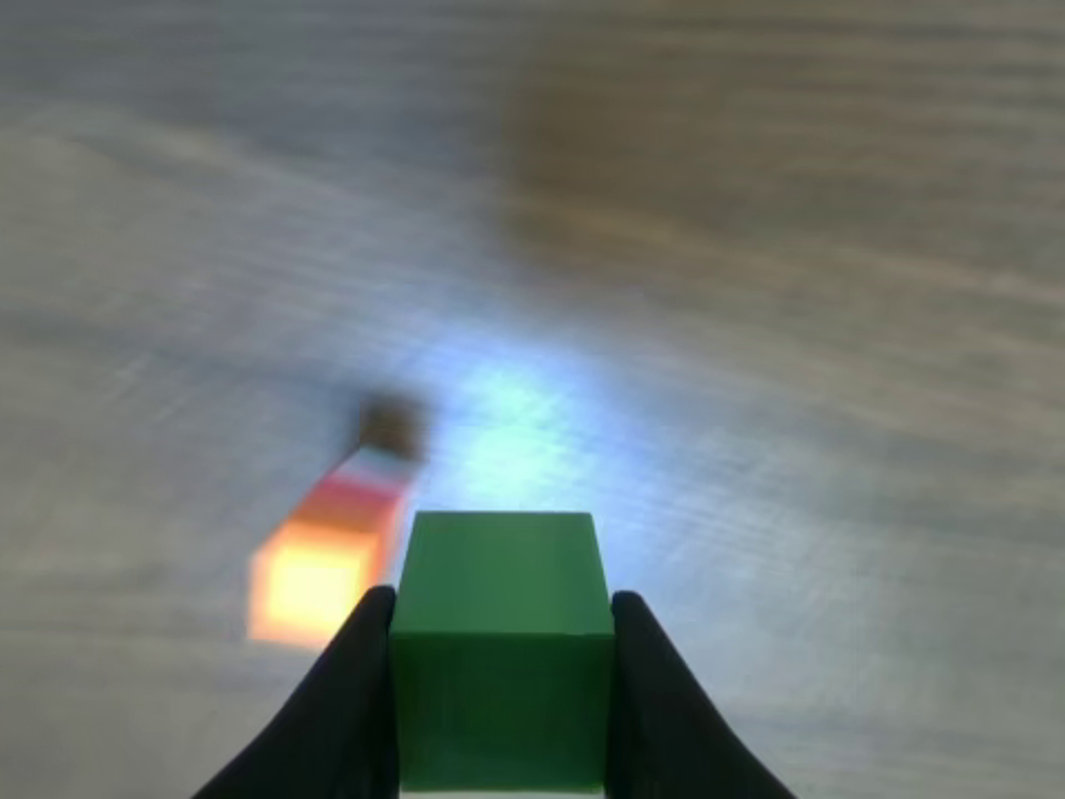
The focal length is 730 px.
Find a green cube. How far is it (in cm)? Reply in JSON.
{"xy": [504, 624], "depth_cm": 8.3}
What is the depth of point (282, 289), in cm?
24.3
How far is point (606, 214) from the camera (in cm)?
22.9
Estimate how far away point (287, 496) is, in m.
0.260
